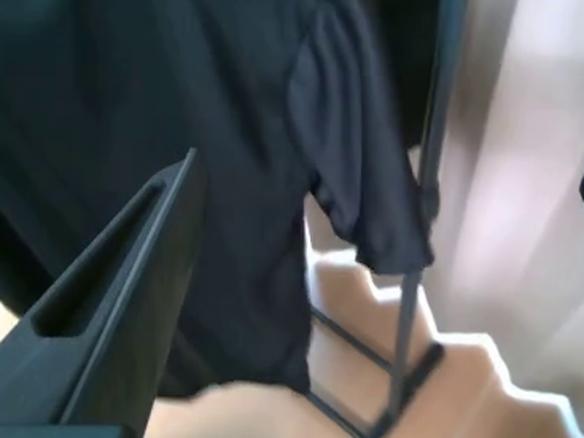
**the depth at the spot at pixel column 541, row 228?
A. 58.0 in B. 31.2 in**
B

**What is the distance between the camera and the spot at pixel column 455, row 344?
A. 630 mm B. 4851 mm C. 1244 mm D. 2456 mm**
C

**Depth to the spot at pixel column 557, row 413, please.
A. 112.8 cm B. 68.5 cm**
A

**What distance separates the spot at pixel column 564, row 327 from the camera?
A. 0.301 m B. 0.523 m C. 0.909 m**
C

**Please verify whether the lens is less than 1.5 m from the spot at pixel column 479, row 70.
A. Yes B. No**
A

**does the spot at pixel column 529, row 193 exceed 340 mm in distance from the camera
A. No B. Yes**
B

